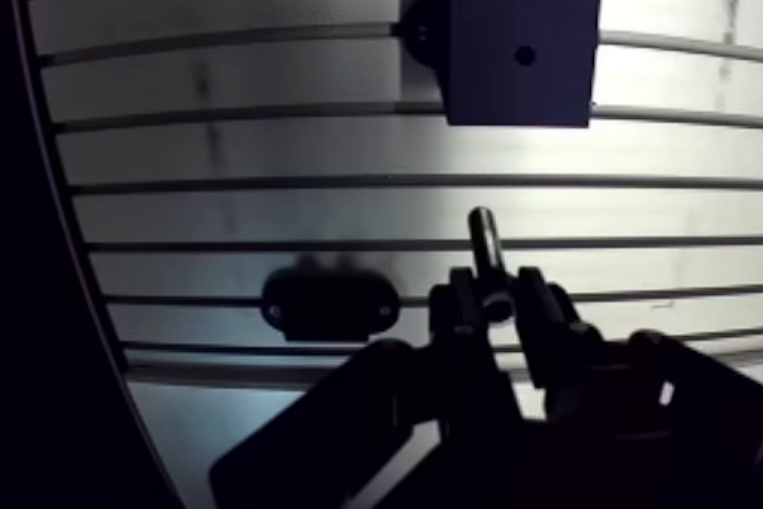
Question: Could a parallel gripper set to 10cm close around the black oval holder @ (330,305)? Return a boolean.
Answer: True

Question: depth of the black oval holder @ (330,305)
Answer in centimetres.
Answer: 41.5cm from the camera.

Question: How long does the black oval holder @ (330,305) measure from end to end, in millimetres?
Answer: 104mm end to end.

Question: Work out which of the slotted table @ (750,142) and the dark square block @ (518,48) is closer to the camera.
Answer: Looks like the dark square block.

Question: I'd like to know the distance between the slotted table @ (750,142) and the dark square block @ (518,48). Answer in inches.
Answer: My estimate is 8.6in.

